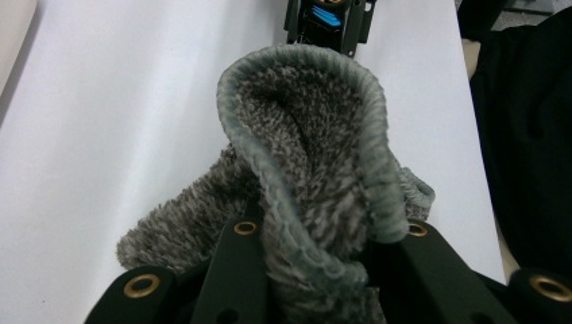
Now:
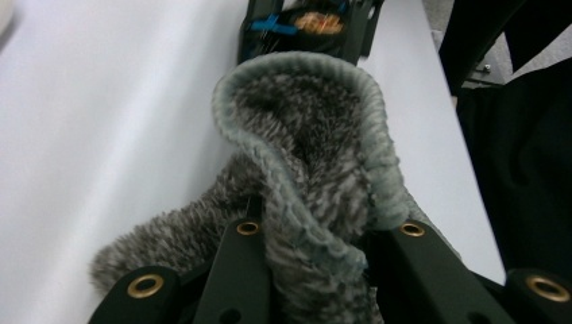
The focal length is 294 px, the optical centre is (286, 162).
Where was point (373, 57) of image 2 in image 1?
[384, 14]
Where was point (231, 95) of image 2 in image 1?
[235, 88]
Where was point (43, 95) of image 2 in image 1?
[77, 79]
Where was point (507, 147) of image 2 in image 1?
[527, 99]
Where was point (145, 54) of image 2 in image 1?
[159, 30]
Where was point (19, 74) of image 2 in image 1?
[53, 60]
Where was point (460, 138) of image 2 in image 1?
[469, 98]
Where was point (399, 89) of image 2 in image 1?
[410, 49]
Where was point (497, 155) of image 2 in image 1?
[514, 108]
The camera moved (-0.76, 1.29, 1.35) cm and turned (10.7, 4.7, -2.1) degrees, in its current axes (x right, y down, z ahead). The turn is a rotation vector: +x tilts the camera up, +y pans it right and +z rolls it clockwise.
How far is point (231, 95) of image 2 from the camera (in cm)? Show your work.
Match in image 1: (235, 88)
Lens distortion: small
Without the rotation = (235, 88) rotated by (-10.7, -4.7, 2.1) degrees = (213, 141)
Shift in y = 141 - 95 = 46 px
Pixels from centre = 141 - 162 = -21 px
Depth = (focal length * move down - pixels from centre * move ahead) / shift = (294 * 1.29 - (-21) * 1.35) / 46 = (379.26 - (-28.35)) / 46 = 407.61 / 46 = 8.9 cm
